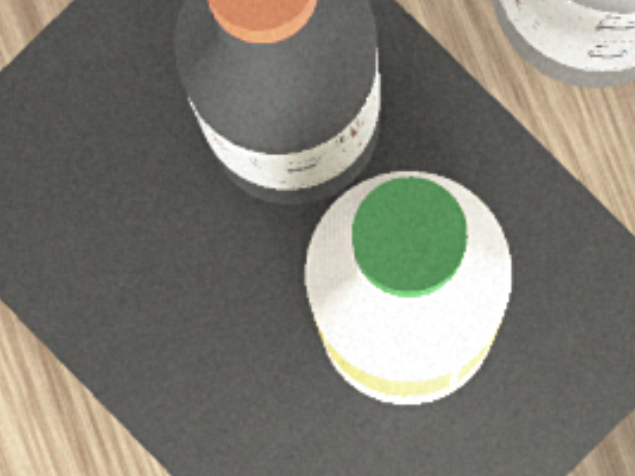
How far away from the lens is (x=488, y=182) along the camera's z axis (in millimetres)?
938

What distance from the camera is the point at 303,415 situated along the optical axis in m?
0.93

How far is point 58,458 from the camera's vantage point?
114.9 centimetres

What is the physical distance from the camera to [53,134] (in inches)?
37.21
